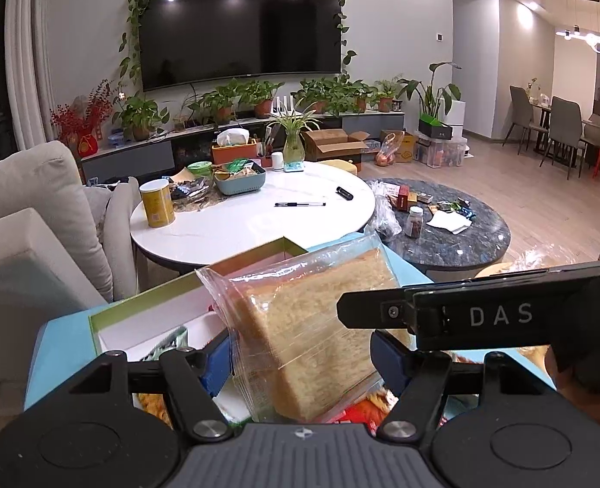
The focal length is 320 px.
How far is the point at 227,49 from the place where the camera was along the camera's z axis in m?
2.04

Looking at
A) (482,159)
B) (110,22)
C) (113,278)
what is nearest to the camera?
(113,278)

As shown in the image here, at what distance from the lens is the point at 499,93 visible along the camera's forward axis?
331.0cm

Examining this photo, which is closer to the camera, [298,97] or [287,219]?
[287,219]

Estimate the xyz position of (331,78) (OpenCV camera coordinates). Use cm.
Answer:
(26.2, -141.8, 250.4)

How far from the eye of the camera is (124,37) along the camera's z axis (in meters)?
1.70

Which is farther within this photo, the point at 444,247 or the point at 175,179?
the point at 175,179

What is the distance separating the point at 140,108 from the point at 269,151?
129.6cm

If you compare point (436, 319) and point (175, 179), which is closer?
point (436, 319)

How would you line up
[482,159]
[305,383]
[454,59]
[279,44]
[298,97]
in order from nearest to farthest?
[305,383], [279,44], [298,97], [482,159], [454,59]

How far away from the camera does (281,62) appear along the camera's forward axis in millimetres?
2257

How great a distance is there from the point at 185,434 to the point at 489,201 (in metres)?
2.52

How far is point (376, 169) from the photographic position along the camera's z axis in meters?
2.46

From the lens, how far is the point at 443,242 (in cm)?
89.1

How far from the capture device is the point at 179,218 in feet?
2.88

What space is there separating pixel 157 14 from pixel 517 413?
2.58 metres

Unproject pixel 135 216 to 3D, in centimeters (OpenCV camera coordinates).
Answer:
(-51.2, -9.2, 91.8)

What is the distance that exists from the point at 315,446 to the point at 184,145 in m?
2.38

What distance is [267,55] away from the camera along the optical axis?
2.19 meters

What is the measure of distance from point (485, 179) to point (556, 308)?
295.5cm

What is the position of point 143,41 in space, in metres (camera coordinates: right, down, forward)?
(-1.102, -1.447, 1.768)

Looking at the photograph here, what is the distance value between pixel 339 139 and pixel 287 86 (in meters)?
0.61

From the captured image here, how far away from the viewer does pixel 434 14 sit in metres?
2.58
